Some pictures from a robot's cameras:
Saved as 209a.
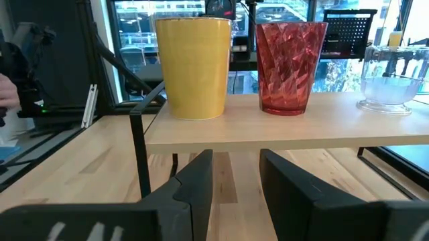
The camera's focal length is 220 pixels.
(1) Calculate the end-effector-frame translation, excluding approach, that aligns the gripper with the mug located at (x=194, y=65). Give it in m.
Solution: About 0.038 m left and 0.027 m up.
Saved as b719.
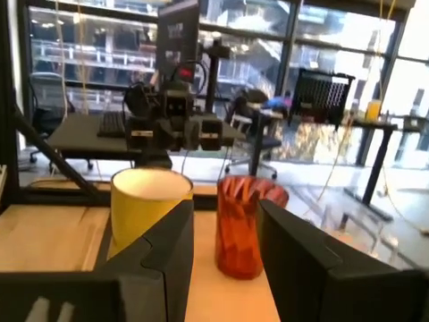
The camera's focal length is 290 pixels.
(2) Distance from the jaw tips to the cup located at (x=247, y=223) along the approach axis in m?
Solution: That'd be 0.204 m.
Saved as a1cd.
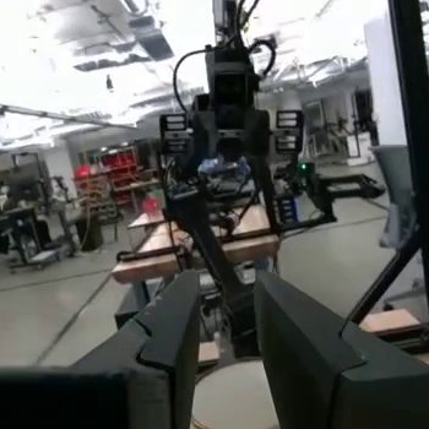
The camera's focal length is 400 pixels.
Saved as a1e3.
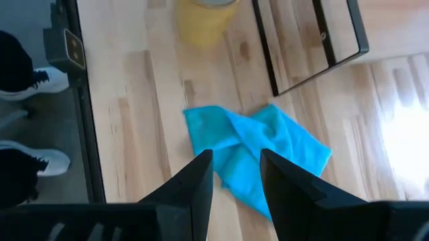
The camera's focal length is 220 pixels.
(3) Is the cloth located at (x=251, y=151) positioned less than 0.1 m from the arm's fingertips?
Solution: No.
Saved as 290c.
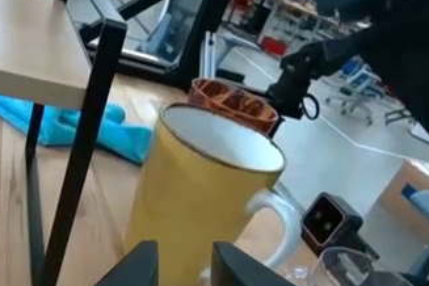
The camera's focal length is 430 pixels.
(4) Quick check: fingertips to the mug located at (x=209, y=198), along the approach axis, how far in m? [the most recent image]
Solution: 0.162 m from the fingertips.
